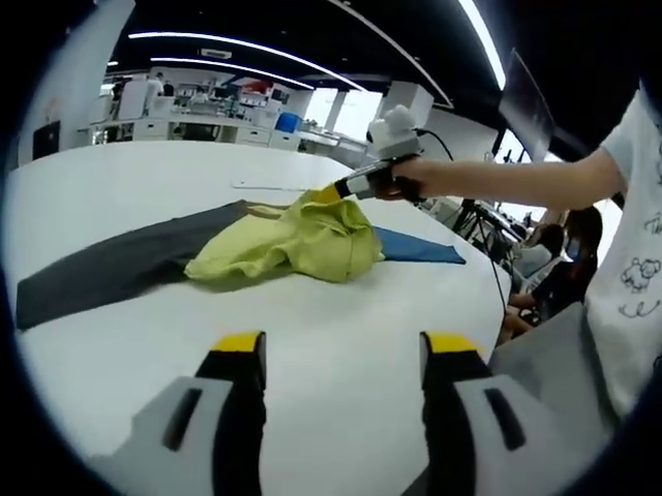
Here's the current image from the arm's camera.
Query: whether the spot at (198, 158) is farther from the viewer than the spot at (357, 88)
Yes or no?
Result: No
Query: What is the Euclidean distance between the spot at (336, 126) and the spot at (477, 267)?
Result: 662.8 cm
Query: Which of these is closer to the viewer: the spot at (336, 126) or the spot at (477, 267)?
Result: The spot at (477, 267)
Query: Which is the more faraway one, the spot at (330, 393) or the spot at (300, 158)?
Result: The spot at (300, 158)
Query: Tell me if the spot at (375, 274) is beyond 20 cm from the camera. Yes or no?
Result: Yes
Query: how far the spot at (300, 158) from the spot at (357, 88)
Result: 603.7 cm
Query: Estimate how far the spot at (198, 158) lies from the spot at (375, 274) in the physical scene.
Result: 64.6 cm
